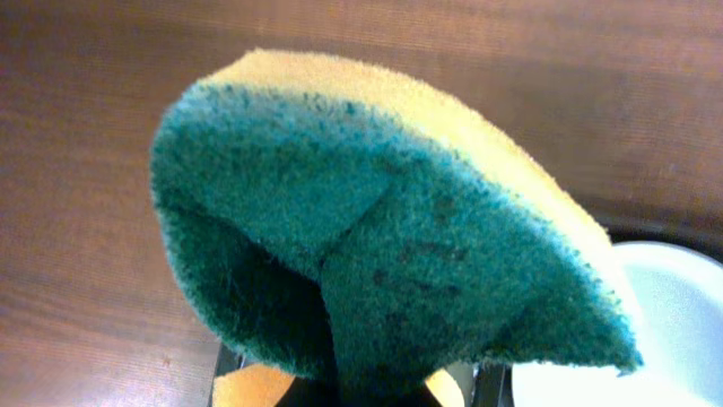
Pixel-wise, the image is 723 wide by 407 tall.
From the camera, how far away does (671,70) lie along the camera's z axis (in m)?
0.298

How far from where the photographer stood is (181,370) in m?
0.285

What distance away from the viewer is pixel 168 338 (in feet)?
0.945

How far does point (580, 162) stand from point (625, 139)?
4.2 cm

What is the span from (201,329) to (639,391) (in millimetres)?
333

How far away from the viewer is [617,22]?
305 millimetres

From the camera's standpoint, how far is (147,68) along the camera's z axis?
0.319 metres

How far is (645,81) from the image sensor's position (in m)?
0.298

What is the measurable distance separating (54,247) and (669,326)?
19.22 inches

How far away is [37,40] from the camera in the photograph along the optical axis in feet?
1.076

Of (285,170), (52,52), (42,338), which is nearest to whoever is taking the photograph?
(285,170)

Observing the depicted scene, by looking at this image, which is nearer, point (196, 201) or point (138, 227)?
point (196, 201)

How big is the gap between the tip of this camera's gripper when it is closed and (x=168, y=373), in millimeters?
262

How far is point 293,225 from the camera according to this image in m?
0.063

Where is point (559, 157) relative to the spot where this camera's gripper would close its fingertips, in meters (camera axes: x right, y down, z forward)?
(0.159, -0.071, 0.197)

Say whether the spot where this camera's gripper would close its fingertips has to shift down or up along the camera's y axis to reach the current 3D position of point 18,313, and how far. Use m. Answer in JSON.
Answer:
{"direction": "down", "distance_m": 0.055}

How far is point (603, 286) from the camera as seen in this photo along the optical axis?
0.055 meters

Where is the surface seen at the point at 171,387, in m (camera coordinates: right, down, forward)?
(-0.150, 0.143, 0.284)

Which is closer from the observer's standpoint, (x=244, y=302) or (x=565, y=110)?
(x=244, y=302)

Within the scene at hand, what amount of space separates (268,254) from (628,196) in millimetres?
315

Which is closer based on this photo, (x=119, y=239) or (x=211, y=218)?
(x=211, y=218)

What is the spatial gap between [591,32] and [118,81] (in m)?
0.409

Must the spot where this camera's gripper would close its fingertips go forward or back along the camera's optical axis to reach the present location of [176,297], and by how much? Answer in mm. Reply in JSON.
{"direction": "forward", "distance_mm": 196}

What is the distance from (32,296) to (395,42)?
0.368 metres

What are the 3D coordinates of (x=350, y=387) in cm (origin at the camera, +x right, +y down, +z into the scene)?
(-0.2, 3.1, 6.3)

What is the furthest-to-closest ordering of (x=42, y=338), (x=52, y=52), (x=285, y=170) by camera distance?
(x=52, y=52) → (x=42, y=338) → (x=285, y=170)

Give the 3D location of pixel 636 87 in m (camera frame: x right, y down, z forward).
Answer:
(0.225, -0.096, 0.298)
